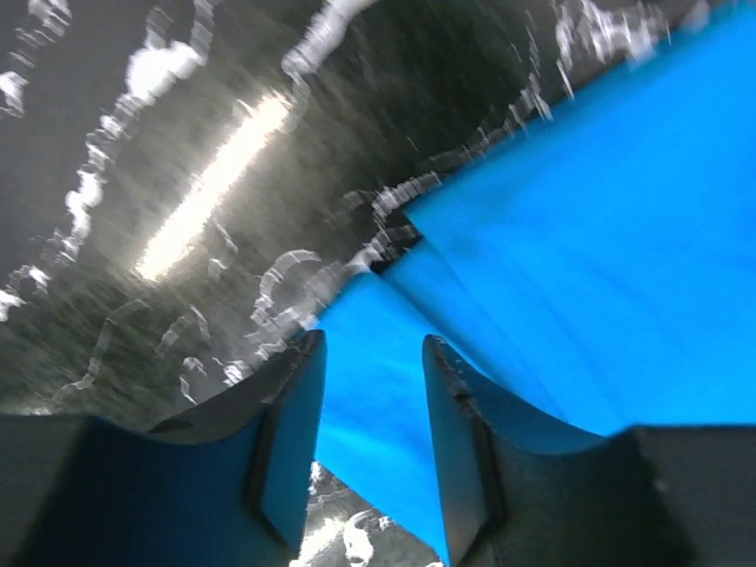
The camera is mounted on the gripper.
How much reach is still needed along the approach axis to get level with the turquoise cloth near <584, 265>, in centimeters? 4.6 centimeters along the approach axis.
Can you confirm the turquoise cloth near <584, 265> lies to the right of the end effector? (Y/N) Y
